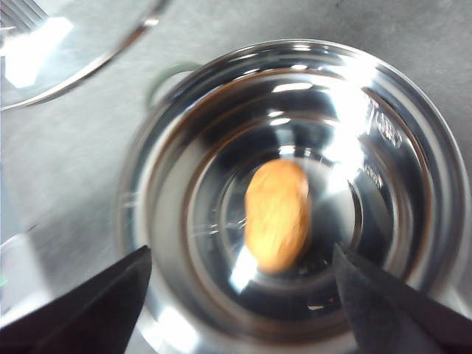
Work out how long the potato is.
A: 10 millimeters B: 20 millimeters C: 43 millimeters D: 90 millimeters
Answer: D
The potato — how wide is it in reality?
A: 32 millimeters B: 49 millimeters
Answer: B
